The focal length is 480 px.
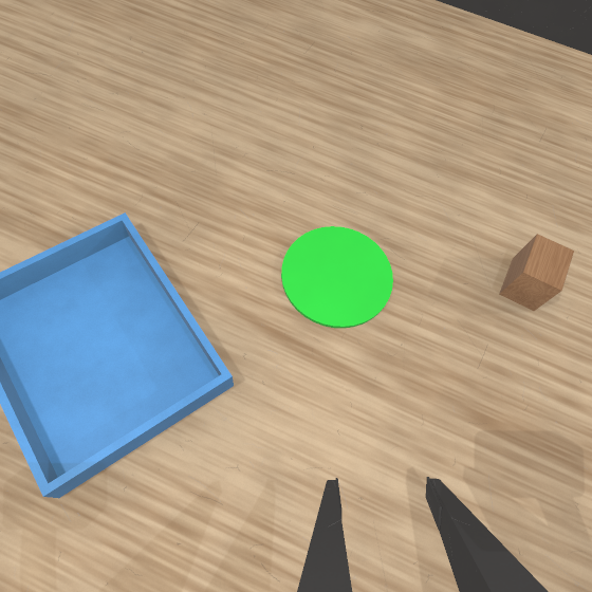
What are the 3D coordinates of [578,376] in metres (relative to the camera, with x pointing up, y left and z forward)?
(-0.064, -0.224, 0.378)

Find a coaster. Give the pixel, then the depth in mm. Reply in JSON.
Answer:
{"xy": [336, 277], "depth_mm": 393}

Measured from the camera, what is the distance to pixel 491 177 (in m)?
0.46

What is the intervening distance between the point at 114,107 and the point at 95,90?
0.03 m

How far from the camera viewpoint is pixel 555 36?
0.65 metres

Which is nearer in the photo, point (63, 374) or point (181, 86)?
point (63, 374)

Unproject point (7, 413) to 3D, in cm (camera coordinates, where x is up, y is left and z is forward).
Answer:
(-7.6, 18.6, 30.7)

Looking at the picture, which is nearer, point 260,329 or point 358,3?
point 260,329

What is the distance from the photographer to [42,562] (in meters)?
0.30

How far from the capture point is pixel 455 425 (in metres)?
0.35

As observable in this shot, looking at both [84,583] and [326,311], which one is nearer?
[84,583]

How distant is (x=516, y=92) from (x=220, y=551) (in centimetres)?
51.8

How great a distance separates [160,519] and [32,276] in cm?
20.3

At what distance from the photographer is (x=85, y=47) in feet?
1.60

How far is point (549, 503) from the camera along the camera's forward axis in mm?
335

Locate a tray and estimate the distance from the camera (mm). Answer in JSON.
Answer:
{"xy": [97, 354], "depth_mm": 351}

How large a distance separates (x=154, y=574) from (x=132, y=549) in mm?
21

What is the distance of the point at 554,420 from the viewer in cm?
36.1

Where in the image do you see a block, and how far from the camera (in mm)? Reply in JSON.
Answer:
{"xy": [537, 273], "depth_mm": 367}

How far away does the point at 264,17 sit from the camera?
0.53 meters
